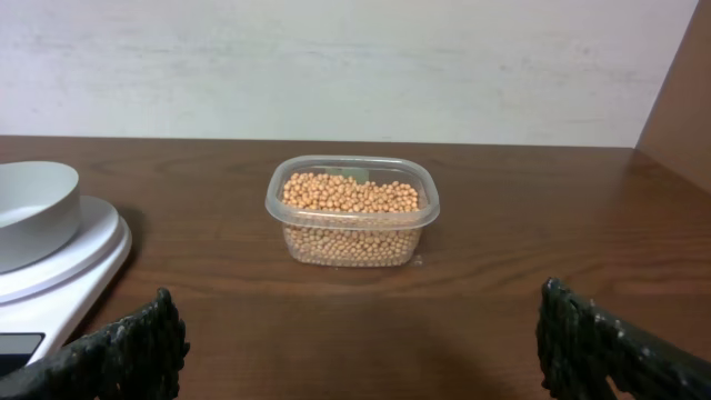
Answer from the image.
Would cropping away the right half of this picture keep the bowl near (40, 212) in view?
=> Yes.
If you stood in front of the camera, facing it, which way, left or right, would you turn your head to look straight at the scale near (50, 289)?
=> Right.
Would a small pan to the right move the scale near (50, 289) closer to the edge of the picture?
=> Yes.
